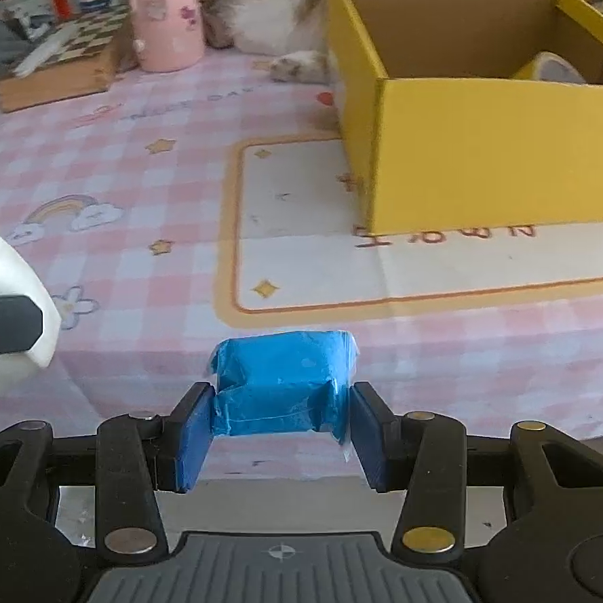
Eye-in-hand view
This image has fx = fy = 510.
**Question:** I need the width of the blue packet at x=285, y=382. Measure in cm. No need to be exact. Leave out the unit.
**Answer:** 4

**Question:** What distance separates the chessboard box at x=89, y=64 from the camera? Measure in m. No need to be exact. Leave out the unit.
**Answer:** 0.53

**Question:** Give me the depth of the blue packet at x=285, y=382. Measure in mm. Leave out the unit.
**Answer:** 131

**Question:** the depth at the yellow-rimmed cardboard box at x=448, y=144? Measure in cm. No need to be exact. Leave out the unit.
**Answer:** 28

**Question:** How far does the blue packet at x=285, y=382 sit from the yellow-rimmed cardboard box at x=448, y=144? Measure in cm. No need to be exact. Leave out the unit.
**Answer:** 20

